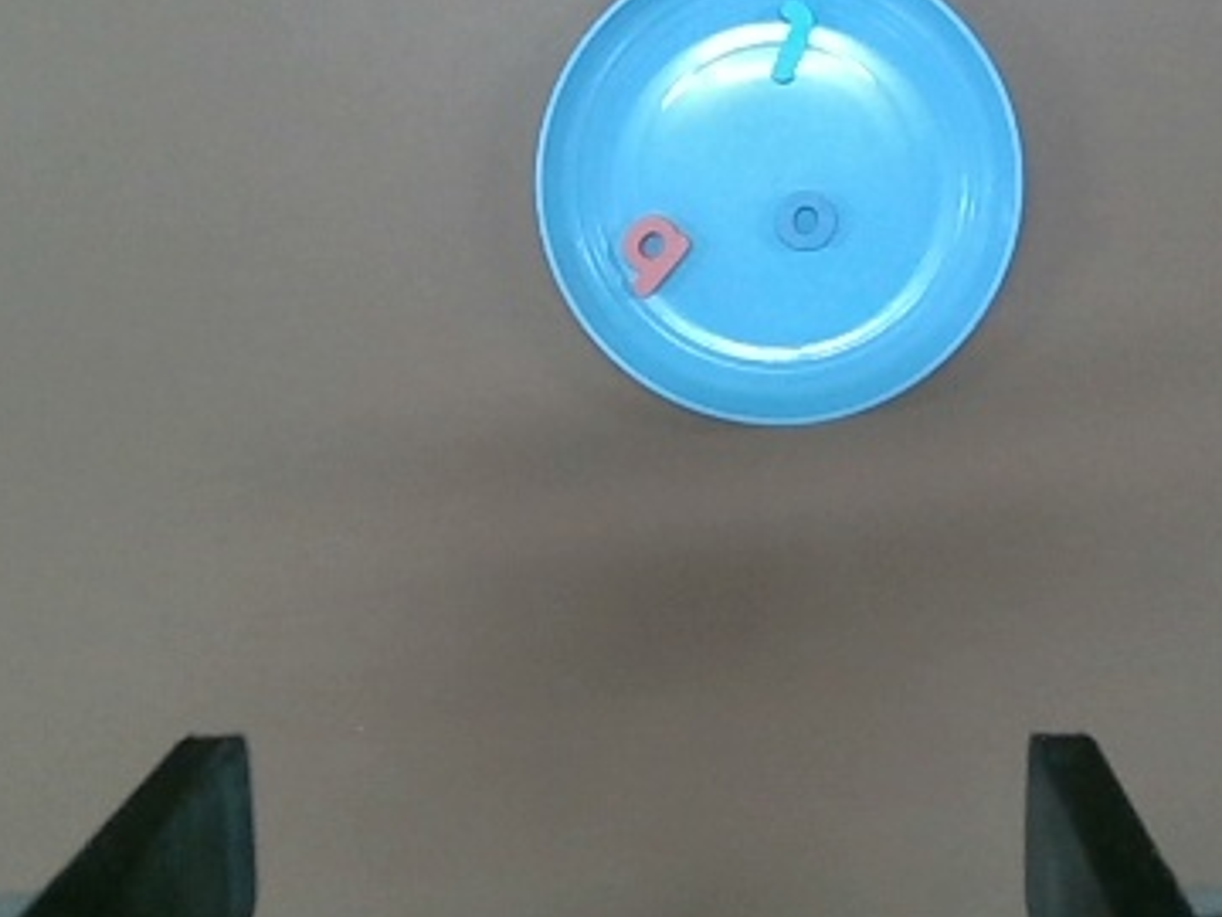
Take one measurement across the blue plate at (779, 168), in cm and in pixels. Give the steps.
Physical span ≈ 19.7 cm
Edge pixels: (538, 181), (1020, 181)
Span in the image = 1020 - 538 = 482 px
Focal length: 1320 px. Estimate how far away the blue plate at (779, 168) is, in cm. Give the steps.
Distance = focal length · physical span / span in the image = 1320 · 19.7 / 482 = 54.0 cm
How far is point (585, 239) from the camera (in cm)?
55.1
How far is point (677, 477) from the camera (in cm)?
57.5
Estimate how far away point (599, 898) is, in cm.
60.0
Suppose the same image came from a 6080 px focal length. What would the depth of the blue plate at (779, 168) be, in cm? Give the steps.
Distance = focal length · physical span / span in the image = 6080 · 19.7 / 482 = 248.5 cm
